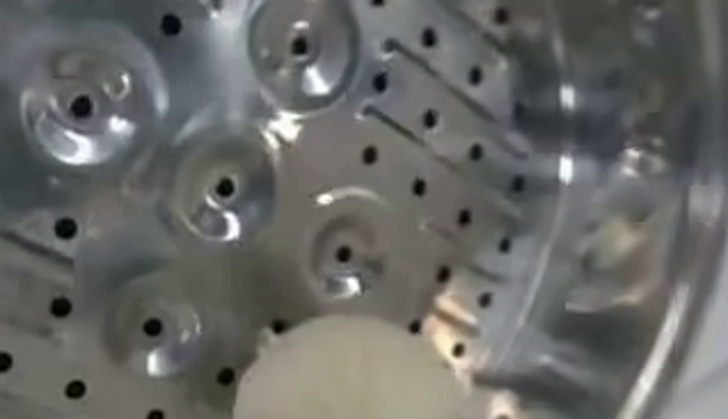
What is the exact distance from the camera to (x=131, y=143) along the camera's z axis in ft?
0.745

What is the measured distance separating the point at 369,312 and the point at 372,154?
57 millimetres

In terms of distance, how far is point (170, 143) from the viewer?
0.233 meters

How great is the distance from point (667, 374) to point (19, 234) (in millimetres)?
216

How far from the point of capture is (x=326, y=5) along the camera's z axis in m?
0.251

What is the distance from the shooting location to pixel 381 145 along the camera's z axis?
27.0cm

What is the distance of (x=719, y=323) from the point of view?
616mm

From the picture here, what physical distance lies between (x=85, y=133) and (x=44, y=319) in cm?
5.8

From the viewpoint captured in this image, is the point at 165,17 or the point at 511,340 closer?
the point at 165,17

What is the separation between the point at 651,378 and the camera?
26.2cm

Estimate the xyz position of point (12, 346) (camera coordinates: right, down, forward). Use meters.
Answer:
(-0.107, 0.042, 0.220)

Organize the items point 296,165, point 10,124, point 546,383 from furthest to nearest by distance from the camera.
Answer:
point 546,383 > point 296,165 > point 10,124

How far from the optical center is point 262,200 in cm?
25.1

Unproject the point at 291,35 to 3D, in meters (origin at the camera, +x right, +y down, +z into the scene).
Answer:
(-0.023, -0.055, 0.247)

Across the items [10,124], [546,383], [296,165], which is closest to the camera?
[10,124]

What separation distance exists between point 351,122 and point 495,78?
0.206ft

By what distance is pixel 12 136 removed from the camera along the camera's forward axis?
210 millimetres

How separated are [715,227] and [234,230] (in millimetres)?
159

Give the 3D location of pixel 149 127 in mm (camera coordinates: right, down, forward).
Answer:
(-65, -25, 229)

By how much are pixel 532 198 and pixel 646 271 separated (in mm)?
54

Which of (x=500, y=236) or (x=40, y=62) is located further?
(x=500, y=236)

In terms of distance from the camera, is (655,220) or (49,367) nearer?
(49,367)

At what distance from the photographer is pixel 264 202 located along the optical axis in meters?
0.252
